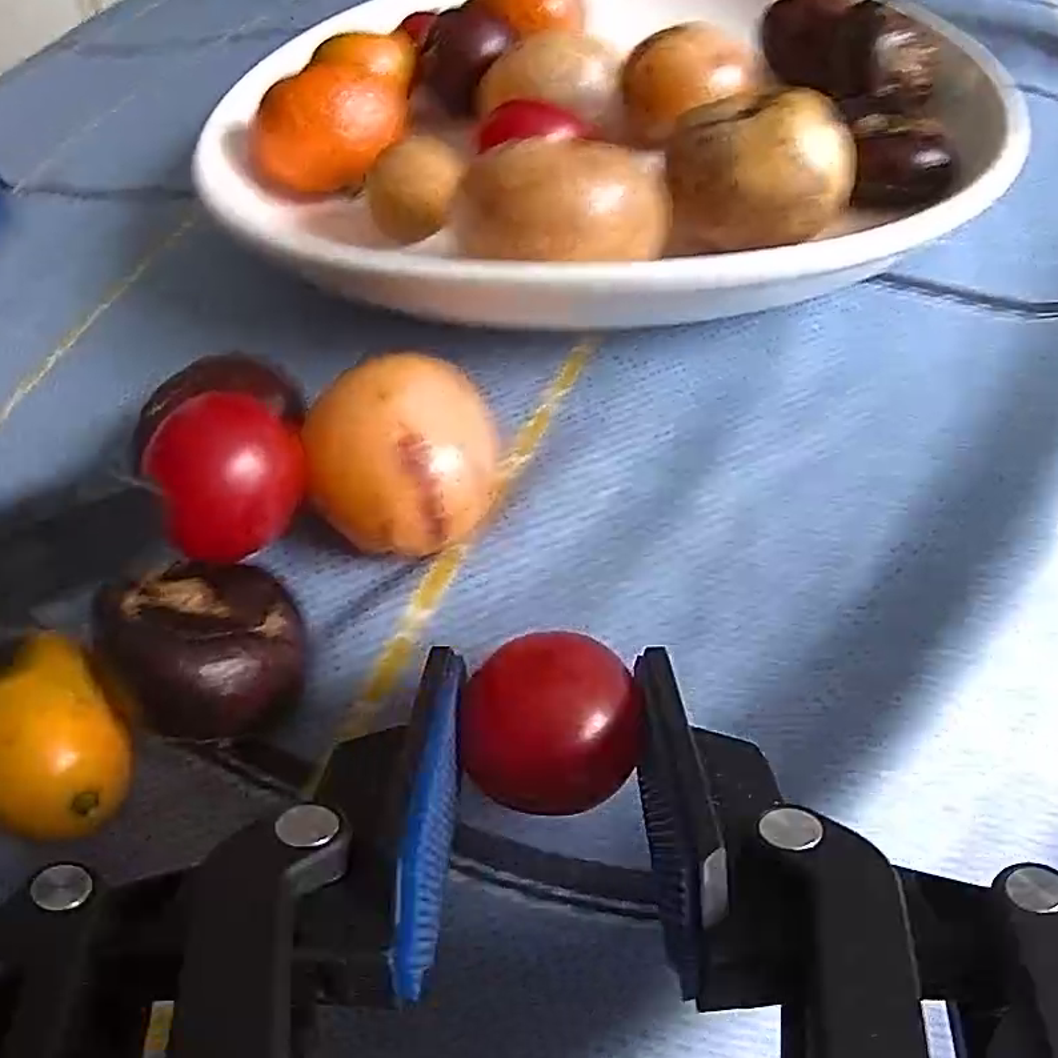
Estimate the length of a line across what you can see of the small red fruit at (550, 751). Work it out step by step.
Actual span ≈ 2.6 cm
Opposite edges: (550, 630), (550, 817)
Span in pixels = 817 - 630 = 187 px
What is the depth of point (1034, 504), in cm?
14.6
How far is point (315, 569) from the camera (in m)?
0.158
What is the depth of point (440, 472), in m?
0.145
